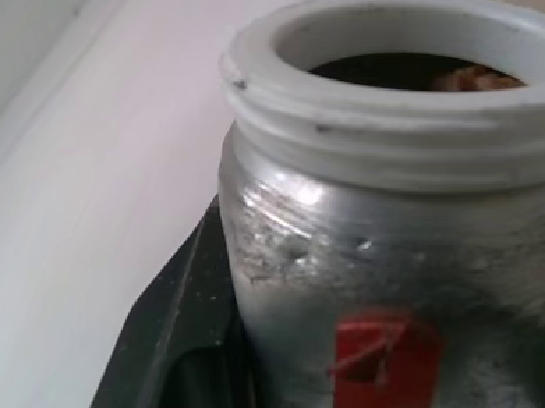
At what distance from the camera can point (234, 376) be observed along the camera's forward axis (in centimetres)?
6.4

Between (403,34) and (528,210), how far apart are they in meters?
0.03

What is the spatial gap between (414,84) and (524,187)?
2.3 centimetres

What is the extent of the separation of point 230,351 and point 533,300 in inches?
1.30

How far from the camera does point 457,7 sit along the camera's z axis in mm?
63

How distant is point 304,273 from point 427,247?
1.3cm

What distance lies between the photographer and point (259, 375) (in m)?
0.07

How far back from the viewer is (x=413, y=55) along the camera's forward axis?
2.61 inches

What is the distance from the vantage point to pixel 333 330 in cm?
5.8

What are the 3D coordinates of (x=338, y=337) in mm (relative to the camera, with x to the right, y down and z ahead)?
(7, 14, 57)

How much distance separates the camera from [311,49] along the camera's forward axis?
2.54 inches

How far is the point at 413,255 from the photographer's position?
0.05 m

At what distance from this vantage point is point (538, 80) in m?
0.06

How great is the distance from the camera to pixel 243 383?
0.07 meters

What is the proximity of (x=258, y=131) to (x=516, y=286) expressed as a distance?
0.03 metres

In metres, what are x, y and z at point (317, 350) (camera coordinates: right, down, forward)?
(0.005, 0.016, 0.059)

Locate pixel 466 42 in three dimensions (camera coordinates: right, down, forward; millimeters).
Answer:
(24, -20, 64)
